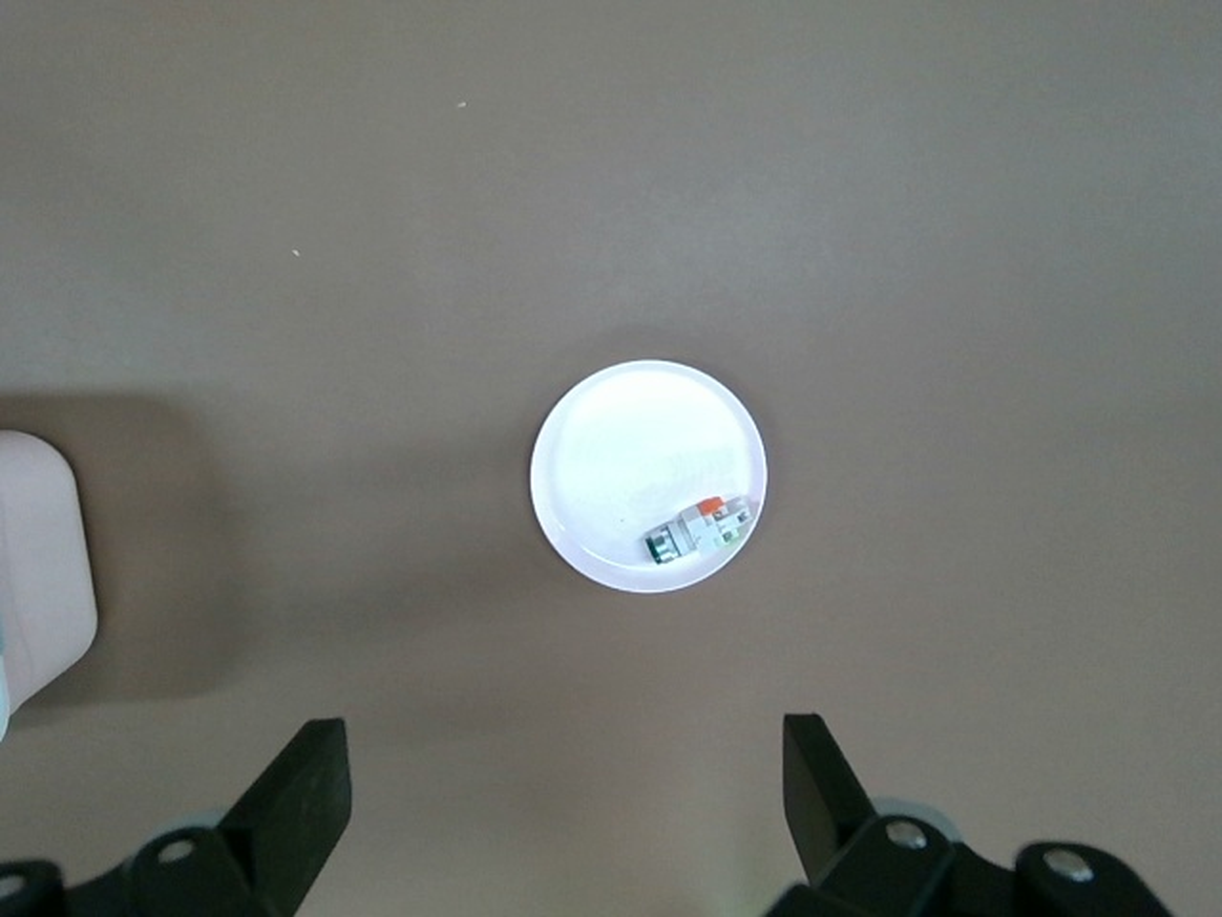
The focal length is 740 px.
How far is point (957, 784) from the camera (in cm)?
64.5
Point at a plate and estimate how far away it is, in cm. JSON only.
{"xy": [652, 438], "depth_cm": 58.5}
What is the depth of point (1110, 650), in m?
0.63
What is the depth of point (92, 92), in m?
0.54
